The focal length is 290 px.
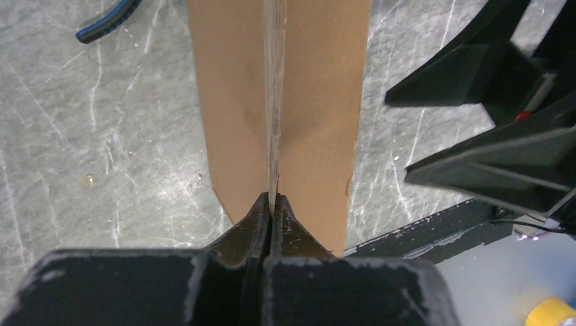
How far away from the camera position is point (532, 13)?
0.41m

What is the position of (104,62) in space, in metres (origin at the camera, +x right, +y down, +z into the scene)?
(-0.191, -0.107, 0.304)

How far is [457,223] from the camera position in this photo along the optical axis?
0.53 metres

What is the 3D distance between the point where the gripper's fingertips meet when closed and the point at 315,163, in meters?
0.05

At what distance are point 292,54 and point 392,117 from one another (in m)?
0.30

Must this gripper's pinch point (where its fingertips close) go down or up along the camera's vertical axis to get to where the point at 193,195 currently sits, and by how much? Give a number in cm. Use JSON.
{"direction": "down", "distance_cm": 2.3}

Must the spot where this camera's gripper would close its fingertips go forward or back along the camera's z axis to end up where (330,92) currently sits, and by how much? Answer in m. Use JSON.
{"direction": "forward", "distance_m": 0.022}

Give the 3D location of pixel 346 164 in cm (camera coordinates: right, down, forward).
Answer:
(4.1, 0.0, 20.3)

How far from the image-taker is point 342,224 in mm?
228

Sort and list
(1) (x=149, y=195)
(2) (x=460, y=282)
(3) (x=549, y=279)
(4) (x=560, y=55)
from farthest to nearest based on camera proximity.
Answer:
(3) (x=549, y=279) → (2) (x=460, y=282) → (1) (x=149, y=195) → (4) (x=560, y=55)

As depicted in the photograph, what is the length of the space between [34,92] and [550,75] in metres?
0.44

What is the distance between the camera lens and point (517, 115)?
0.20 meters

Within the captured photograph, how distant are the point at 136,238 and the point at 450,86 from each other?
397 mm

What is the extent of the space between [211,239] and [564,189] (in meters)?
0.38

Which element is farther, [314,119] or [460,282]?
[460,282]

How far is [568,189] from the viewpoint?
0.495ft

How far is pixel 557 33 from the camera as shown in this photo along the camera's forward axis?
0.597 ft

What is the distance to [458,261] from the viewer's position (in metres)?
0.57

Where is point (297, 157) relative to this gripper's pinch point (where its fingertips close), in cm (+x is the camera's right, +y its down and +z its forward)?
(1.2, -2.2, 3.2)

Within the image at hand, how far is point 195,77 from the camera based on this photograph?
331 millimetres

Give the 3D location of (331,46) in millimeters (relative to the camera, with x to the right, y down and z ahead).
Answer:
(24, -65, 160)

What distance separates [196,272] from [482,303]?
82.3cm

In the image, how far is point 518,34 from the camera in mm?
420

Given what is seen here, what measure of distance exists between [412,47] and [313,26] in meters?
0.29

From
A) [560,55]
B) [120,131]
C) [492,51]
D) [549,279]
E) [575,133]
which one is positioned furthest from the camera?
[549,279]

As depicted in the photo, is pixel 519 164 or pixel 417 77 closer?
pixel 519 164

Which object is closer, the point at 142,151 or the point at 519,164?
the point at 519,164
